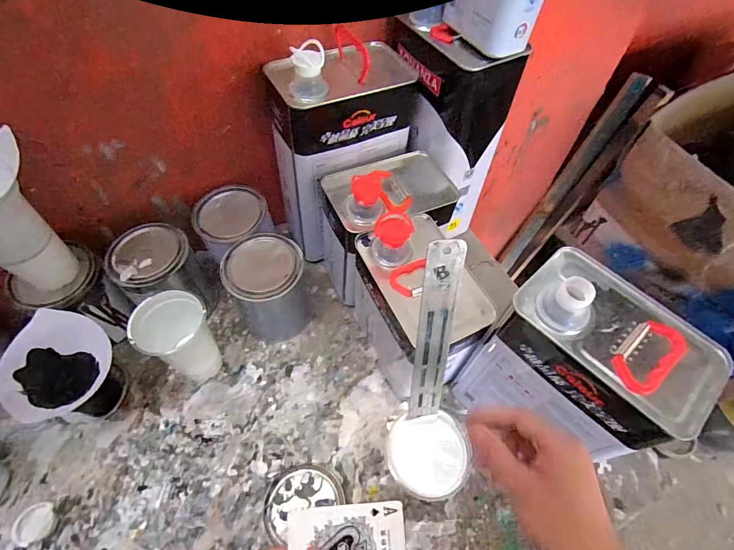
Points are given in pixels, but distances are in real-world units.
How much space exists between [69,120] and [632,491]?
31.67 inches

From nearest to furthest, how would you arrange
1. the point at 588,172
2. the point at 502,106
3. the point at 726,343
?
the point at 502,106 → the point at 726,343 → the point at 588,172

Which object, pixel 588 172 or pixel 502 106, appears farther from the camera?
pixel 588 172

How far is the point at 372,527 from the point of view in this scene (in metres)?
0.294

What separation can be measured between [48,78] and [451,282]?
427 millimetres

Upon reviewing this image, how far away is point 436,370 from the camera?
383mm

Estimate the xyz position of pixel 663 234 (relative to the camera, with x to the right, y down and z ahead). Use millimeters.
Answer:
(524, -71, 699)

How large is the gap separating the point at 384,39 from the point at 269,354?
1.551 feet

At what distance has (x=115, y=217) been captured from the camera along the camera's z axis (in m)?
0.546

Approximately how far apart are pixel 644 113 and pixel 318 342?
0.680 metres

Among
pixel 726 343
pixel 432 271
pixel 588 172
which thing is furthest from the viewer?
pixel 588 172

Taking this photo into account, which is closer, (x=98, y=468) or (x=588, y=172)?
(x=98, y=468)

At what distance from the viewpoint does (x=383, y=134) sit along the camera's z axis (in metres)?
0.545

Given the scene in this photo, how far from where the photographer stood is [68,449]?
502mm

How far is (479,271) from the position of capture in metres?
0.670

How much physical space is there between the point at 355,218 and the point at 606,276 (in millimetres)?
280

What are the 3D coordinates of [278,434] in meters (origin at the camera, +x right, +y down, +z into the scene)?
(-0.118, 0.212, 0.527)

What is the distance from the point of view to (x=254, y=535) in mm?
461

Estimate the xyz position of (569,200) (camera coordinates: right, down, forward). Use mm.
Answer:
(439, -162, 858)

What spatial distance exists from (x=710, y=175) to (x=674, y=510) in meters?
1.110

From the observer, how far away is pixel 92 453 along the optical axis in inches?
19.74

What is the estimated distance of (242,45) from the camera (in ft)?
1.524
